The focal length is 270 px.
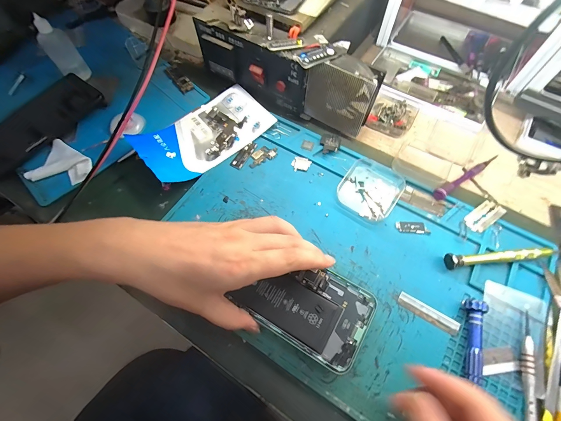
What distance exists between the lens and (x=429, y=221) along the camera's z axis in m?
0.299

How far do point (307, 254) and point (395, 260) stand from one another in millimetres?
112

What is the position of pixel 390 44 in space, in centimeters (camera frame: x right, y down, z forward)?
(17.4, -26.2, 42.8)

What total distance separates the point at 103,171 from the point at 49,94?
0.493 feet

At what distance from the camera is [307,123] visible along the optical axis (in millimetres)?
368

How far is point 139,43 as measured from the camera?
0.410 m

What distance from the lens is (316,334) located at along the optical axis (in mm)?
237

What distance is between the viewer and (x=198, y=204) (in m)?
0.313

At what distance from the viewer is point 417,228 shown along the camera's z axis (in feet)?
0.972

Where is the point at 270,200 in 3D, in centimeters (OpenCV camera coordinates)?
(-1.2, -1.2, 31.7)

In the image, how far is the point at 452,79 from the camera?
1.344ft

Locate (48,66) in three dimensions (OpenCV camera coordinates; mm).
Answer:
(-350, -217, 410)

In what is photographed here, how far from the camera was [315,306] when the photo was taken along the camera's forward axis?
0.249 m

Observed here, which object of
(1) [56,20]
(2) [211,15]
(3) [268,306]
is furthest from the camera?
(1) [56,20]

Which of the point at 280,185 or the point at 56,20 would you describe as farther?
the point at 56,20

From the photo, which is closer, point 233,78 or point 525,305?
point 525,305

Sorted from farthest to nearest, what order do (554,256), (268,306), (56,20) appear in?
(56,20)
(554,256)
(268,306)

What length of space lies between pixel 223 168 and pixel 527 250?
335 millimetres

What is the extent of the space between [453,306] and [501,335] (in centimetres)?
4.5

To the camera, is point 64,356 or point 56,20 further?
point 64,356

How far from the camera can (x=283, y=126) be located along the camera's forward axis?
36.1cm

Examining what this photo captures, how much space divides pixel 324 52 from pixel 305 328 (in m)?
0.281

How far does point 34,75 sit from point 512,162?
2.156 feet
